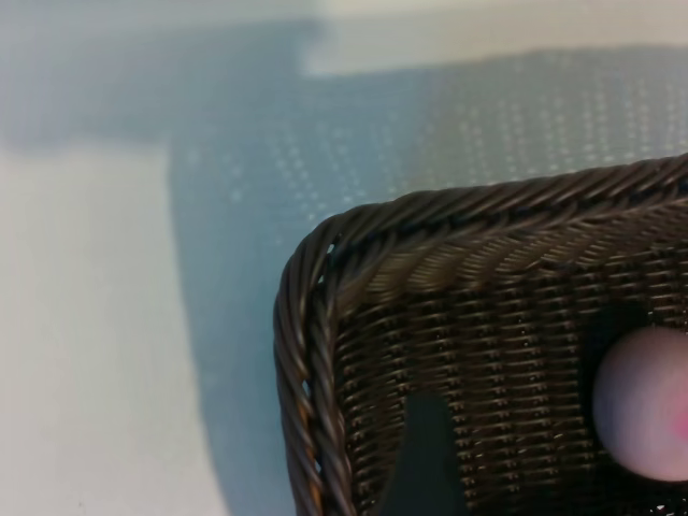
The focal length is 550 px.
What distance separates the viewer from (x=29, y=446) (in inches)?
9.18

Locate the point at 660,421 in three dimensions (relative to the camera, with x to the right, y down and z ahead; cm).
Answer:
(13.6, 7.9, 24.7)

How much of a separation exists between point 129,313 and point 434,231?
139mm

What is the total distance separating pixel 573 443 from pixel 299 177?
18.7cm

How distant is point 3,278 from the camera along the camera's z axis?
22.9 cm

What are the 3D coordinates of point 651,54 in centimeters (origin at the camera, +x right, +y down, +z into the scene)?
(16.0, -10.1, 29.8)

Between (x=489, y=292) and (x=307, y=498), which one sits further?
(x=489, y=292)

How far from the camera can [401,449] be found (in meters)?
0.261

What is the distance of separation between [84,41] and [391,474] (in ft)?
0.762

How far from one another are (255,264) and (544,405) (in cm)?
15.6

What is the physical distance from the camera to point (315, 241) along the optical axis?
182 mm

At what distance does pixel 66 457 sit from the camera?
237 millimetres

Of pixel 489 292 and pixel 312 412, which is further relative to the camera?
pixel 489 292

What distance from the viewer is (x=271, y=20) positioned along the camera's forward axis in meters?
0.250

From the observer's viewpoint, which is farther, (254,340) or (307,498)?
(254,340)

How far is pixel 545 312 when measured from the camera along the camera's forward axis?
0.270m

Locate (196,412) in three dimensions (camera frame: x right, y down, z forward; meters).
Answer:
(-0.069, 0.075, 0.250)

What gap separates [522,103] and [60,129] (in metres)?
0.214

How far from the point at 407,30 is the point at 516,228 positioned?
125 mm

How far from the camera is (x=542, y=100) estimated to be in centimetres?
28.4

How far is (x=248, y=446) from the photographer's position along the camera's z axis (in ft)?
0.843
